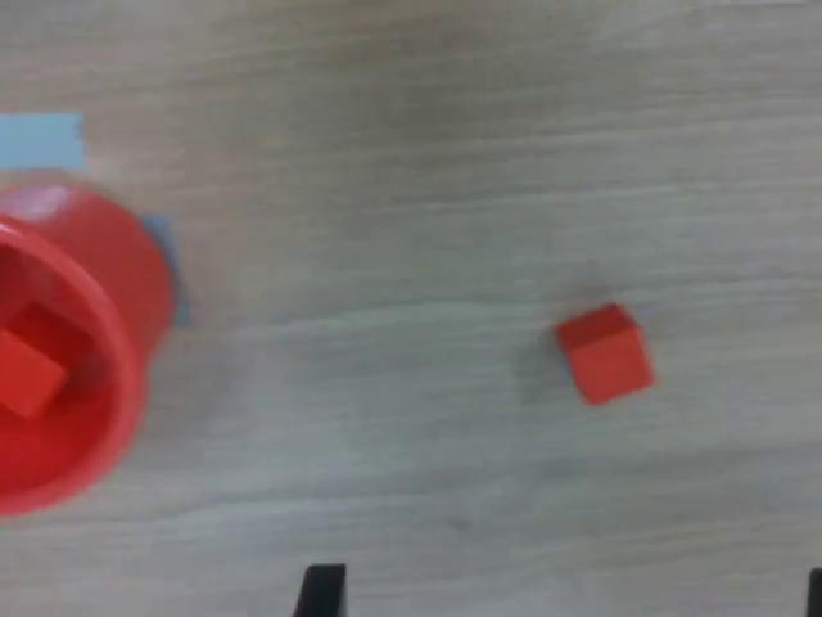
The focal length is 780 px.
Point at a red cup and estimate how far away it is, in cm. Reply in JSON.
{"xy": [86, 286], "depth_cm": 20.7}
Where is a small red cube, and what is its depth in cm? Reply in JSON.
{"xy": [600, 341], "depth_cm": 27.4}
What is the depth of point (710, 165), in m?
0.279
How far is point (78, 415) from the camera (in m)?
0.265
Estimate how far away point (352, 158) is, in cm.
27.2
